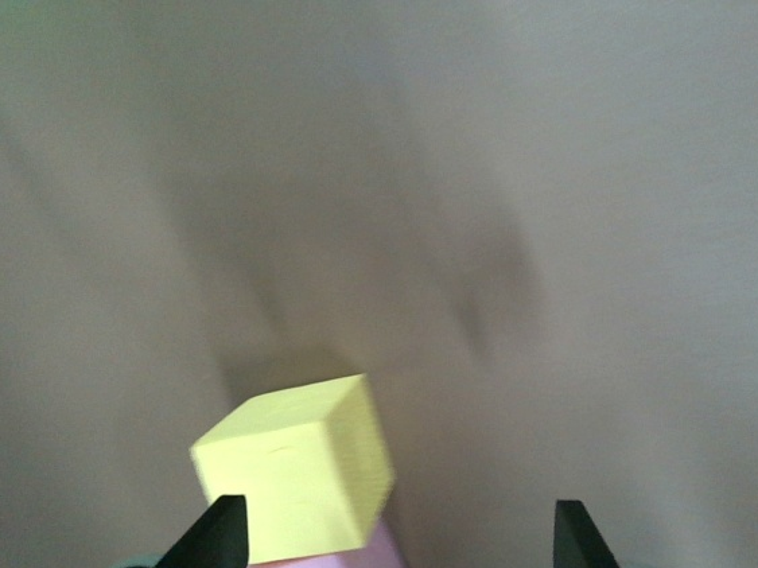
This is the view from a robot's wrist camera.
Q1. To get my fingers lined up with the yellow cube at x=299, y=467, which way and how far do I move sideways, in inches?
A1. left 1.7 inches

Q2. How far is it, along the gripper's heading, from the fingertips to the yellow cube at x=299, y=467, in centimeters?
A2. 4.4 centimeters

